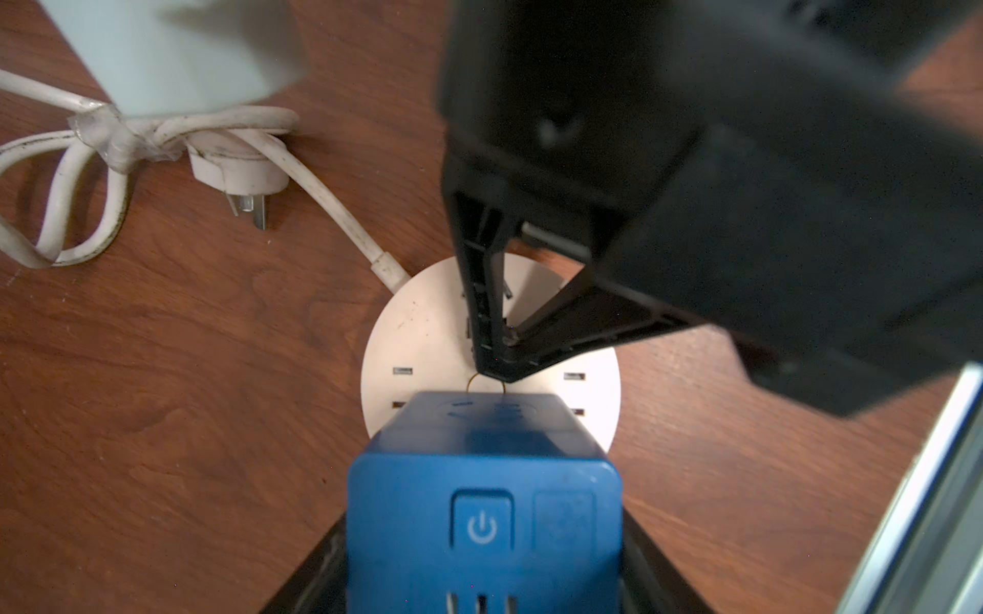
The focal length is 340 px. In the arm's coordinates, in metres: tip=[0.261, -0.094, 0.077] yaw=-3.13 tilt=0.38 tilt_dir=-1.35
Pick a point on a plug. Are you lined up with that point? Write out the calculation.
Plug: at (482, 479)
Where the gripper would land: (486, 505)
Offset right in the picture ≈ 0.001 m
Offset up in the picture ≈ 0.020 m
Picture right, in the arm's axes = (cos(yaw), sin(yaw)) = (cos(-3.13), sin(-3.13)) = (-1.000, -0.012)
Picture up, in the arm's axes = (-sin(yaw), cos(yaw)) = (0.012, -1.000)
Move = offset right × picture right + offset up × picture up = 0.001 × (-1.000, -0.012) + 0.020 × (0.012, -1.000) = (-0.001, -0.020) m
New position = tip + move = (0.261, -0.094) + (-0.001, -0.020) = (0.260, -0.114) m
Distance to move = √((-0.001)² + (-0.020)²) = 0.02002 m
Lined up (within 0.02 m)? 0.02002 ≥ 0.02, so no
